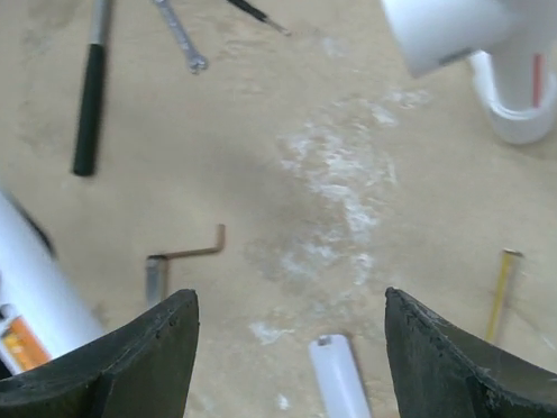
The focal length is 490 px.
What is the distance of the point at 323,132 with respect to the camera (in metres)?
0.349

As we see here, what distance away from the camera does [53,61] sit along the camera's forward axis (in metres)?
0.517

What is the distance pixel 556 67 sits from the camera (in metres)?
0.283

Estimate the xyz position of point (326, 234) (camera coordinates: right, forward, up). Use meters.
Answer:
(0.033, 0.333, -0.017)

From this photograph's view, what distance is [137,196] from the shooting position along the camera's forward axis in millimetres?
423

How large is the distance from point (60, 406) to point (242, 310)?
11.62 inches

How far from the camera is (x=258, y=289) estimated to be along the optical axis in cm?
34.9

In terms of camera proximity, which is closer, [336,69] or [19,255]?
[19,255]

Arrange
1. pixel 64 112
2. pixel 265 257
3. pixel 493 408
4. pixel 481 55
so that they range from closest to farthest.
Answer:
pixel 493 408 → pixel 481 55 → pixel 265 257 → pixel 64 112

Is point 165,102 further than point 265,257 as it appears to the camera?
Yes

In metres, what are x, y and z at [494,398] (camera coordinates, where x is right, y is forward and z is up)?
(0.030, 0.066, -0.026)

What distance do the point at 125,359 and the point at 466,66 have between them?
29.2cm

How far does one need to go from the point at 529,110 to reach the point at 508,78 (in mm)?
43

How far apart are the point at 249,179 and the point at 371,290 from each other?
0.412 ft

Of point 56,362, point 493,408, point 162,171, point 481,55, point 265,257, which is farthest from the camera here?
point 162,171

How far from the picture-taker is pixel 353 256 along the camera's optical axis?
32.1cm

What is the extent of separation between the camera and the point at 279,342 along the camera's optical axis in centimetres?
33.4

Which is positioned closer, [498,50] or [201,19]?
[498,50]

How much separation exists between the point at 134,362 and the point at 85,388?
0.017 metres

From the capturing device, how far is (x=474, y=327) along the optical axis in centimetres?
27.7

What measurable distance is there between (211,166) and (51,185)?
190 millimetres

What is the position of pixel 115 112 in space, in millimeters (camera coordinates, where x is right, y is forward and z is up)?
(-151, 457, 89)

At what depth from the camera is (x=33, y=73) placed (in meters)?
0.529
